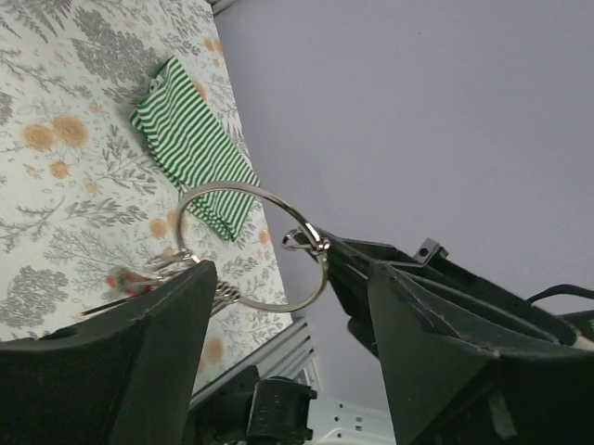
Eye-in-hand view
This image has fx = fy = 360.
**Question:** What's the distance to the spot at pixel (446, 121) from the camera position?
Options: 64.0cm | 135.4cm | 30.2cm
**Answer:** 64.0cm

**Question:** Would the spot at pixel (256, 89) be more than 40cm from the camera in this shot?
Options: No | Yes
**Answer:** Yes

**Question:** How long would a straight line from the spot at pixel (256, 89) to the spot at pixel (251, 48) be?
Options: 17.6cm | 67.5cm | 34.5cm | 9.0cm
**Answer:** 9.0cm

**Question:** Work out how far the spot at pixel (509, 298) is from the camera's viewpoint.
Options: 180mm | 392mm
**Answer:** 180mm

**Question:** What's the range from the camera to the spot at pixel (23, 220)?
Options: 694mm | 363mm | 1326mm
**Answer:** 363mm

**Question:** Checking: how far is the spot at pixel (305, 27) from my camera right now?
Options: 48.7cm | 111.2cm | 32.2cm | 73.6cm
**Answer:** 73.6cm

